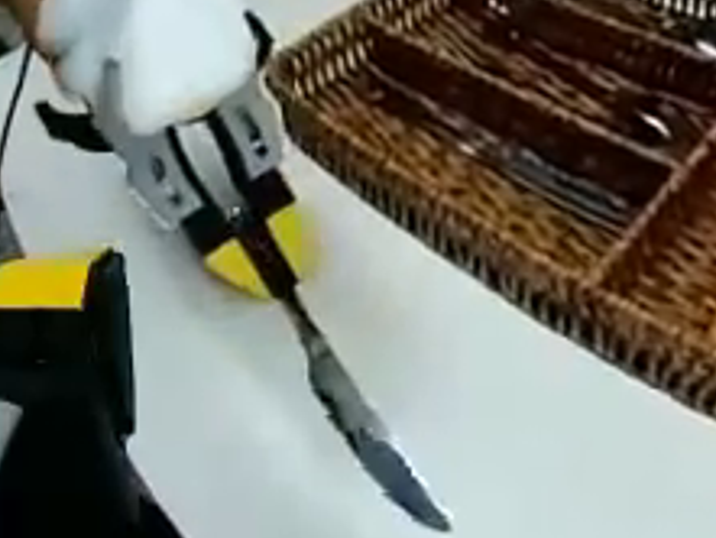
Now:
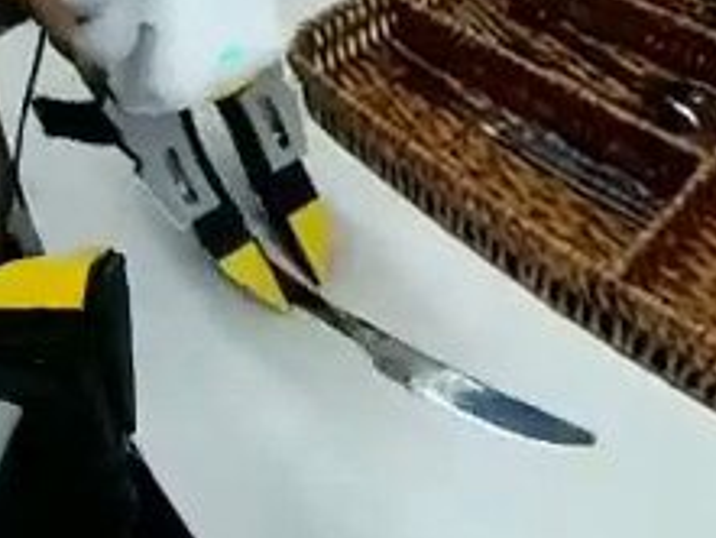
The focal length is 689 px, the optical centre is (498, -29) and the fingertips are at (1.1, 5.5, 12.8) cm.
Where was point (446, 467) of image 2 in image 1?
[432, 470]
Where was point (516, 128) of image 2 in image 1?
[493, 146]
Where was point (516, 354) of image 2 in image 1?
[497, 362]
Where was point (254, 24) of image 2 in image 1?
[237, 52]
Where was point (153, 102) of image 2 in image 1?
[127, 129]
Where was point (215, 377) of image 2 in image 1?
[210, 388]
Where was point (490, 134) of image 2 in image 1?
[468, 153]
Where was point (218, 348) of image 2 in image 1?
[209, 356]
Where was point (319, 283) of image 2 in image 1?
[303, 298]
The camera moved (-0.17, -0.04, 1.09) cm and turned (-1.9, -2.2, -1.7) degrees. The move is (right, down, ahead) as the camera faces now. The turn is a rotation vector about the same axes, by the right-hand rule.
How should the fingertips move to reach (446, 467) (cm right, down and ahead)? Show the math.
In image 1: (432, 470)
Lens distortion: too large to triangulate
Depth by eye ≈ 22.9 cm
Right of the camera ≈ -2.2 cm
Down from the camera ≈ 20.5 cm
Offset = (right, down, depth) - fingertips = (-2.2, 20.5, 22.9) - (1.1, 5.5, 12.8) = (-3.3, 15.0, 10.1) cm
Between the fingers? no
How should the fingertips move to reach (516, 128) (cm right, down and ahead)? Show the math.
In image 1: (493, 146)
Lens distortion: small
Corrected for the turn = (493, 146) rotated by (1.9, 2.2, 1.7) degrees = (515, 122)
Shift in y = 122 - 128 = -6 px, too small to triangulate
Depth by eye ≈ 39.2 cm
Right of the camera ≈ 1.0 cm
Down from the camera ≈ 9.1 cm
Offset = (right, down, depth) - fingertips = (1.0, 9.1, 39.2) - (1.1, 5.5, 12.8) = (-0.1, 3.6, 26.4) cm
Between the fingers? no
